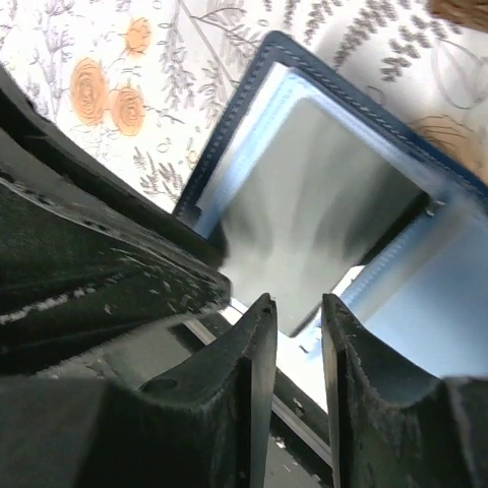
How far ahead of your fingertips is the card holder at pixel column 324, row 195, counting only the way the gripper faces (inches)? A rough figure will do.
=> Roughly 1 in.
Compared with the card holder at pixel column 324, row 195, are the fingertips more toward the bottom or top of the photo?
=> Bottom.
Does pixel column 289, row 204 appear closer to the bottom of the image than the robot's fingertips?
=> No.
